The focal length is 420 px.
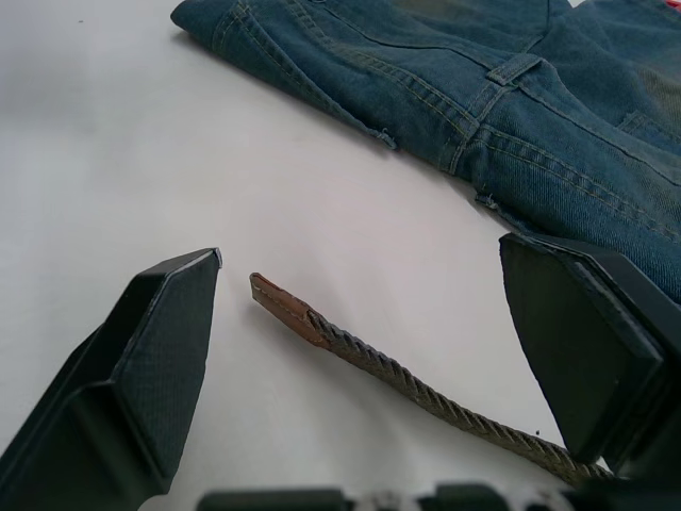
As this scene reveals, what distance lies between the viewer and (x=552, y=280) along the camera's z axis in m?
0.07

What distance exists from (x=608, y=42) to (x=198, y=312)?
1.349ft

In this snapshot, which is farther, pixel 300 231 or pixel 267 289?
pixel 300 231

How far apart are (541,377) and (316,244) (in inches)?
5.45

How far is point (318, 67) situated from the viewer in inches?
10.71

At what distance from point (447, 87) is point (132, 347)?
0.774 feet

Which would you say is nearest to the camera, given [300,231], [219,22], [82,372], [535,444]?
[82,372]

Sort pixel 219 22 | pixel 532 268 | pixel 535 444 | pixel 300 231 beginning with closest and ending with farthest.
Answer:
pixel 532 268 → pixel 535 444 → pixel 300 231 → pixel 219 22

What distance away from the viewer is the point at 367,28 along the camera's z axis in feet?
1.04

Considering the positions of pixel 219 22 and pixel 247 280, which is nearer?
pixel 247 280

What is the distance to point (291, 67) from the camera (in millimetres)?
274

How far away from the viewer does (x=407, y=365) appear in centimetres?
16.8

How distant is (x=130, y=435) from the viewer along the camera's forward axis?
0.06m

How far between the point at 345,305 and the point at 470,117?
5.28 inches

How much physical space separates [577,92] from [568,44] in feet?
0.16

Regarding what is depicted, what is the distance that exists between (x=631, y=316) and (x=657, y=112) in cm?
32.4

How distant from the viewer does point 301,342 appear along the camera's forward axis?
0.17 metres

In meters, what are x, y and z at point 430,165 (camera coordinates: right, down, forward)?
(0.056, -0.052, 0.259)

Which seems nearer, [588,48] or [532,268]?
[532,268]

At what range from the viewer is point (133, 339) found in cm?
6.2

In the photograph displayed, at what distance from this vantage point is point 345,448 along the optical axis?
14.7 cm

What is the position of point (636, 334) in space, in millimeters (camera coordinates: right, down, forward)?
(42, 12, 58)

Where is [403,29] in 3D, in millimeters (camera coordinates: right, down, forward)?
(48, -167, 313)
